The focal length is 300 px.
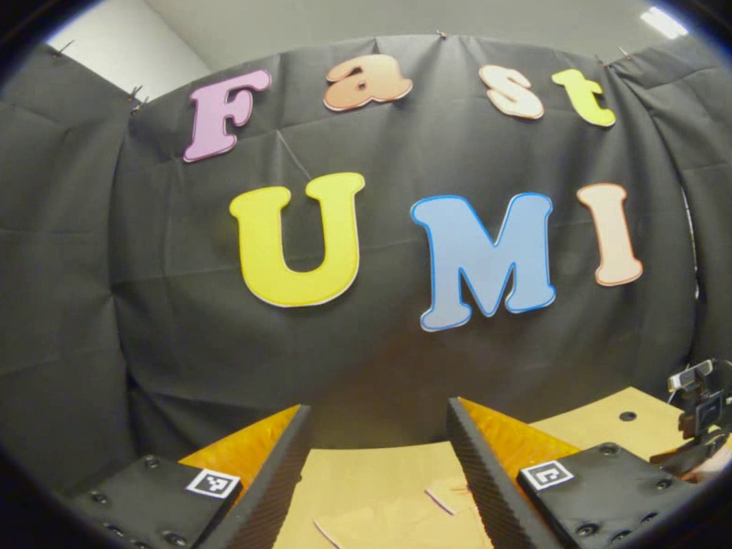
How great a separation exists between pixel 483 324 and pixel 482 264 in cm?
16.4

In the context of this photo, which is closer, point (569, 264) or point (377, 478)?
point (377, 478)

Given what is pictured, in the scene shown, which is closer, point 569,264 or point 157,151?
point 569,264

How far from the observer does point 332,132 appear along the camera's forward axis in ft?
2.383

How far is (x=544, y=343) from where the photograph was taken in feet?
2.140

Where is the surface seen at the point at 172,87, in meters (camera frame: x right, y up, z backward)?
(-0.988, 1.068, -0.940)

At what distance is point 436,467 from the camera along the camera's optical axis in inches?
21.96

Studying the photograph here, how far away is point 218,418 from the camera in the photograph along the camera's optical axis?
0.690 m

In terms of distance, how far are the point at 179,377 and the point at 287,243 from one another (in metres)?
0.567

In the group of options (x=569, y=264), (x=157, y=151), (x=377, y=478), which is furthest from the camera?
(x=157, y=151)

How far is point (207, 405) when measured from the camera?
0.693 m

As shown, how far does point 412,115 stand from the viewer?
715mm

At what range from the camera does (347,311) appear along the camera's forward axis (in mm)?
677

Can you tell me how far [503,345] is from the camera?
659 millimetres

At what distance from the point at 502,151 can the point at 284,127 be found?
634mm

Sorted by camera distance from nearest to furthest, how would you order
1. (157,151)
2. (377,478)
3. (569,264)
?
(377,478)
(569,264)
(157,151)

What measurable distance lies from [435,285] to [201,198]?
27.10 inches

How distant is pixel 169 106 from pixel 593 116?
5.210 ft

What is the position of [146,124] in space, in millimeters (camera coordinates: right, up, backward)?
(-893, 685, -784)

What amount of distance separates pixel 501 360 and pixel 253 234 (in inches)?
28.43

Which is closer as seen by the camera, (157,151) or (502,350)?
(502,350)

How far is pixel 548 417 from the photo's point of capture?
650mm

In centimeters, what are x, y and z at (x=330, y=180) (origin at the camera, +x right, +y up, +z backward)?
(-9.0, 26.6, -69.5)
